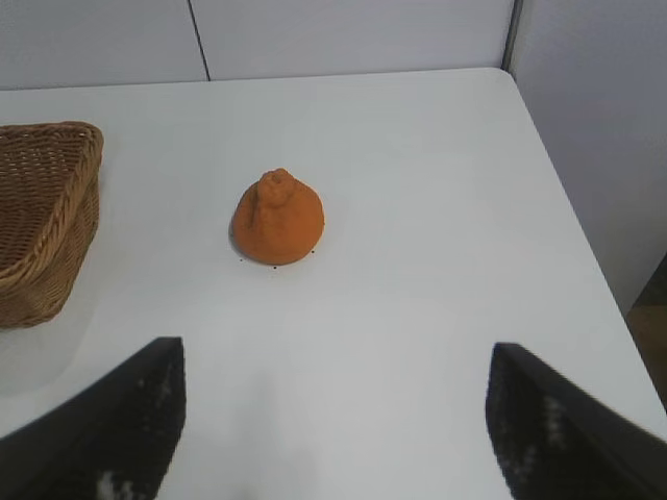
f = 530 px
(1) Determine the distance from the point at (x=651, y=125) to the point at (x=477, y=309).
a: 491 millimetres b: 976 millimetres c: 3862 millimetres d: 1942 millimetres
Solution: a
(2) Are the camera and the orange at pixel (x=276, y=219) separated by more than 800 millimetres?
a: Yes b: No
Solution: b
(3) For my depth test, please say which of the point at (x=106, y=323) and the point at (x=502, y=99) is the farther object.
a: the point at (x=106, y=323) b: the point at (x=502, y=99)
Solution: b
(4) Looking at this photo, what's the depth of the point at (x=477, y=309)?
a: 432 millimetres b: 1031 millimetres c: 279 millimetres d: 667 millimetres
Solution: a
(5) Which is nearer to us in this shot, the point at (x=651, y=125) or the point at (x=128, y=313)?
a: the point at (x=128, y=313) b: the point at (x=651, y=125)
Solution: a
